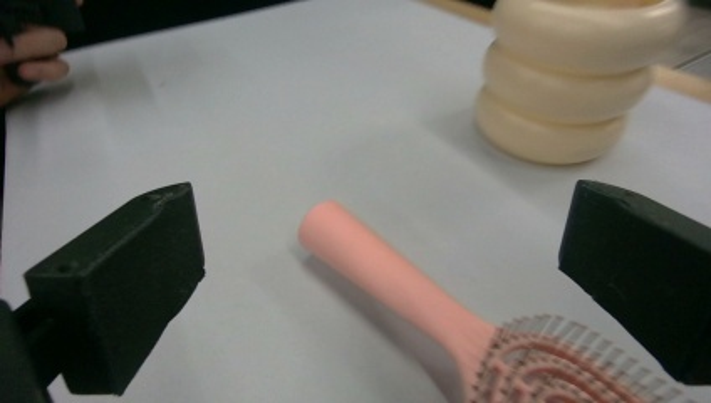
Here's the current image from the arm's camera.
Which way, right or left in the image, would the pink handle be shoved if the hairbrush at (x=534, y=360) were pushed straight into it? left
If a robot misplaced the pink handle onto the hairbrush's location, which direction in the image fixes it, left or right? left
